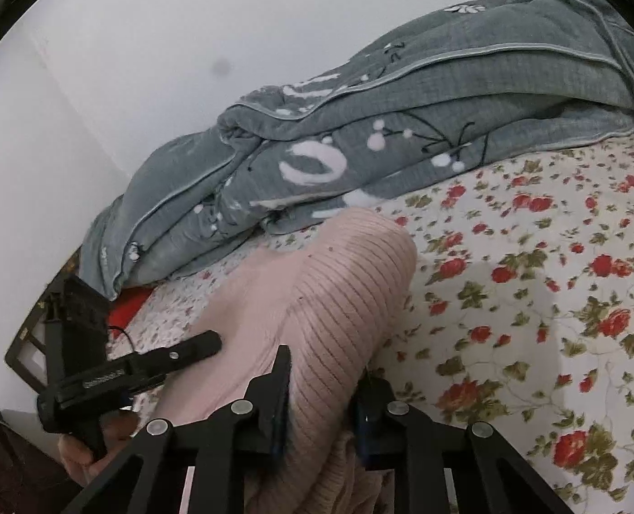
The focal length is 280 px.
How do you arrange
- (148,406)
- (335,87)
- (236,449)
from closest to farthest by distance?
(236,449) < (148,406) < (335,87)

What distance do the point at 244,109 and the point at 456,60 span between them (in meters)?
0.332

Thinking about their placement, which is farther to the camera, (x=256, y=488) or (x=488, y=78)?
(x=488, y=78)

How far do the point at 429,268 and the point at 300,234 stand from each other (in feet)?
0.781

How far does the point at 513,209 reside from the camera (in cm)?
20.0

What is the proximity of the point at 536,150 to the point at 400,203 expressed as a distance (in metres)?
0.179

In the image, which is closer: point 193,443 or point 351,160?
point 193,443

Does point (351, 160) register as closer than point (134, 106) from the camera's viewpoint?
Yes

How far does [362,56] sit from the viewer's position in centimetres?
40.3

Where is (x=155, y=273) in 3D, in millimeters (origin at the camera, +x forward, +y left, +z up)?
(662, 432, -36)

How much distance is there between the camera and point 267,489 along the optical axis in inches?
2.53

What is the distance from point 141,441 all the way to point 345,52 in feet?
2.293

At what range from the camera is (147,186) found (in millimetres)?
555

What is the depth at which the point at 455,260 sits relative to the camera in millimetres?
203

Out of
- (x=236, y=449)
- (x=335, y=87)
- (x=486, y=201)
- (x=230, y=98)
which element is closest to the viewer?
(x=236, y=449)

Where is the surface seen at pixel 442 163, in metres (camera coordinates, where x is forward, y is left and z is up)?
(0.287, -0.142, 0.111)

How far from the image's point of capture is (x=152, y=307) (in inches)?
27.08

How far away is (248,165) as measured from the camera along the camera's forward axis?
0.421 m

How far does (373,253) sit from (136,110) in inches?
43.62

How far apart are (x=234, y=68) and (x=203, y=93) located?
138mm

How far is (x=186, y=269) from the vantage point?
25.48 inches

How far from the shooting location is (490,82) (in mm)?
208

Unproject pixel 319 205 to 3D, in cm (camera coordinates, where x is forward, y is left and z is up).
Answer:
(39.3, -0.4, 7.3)
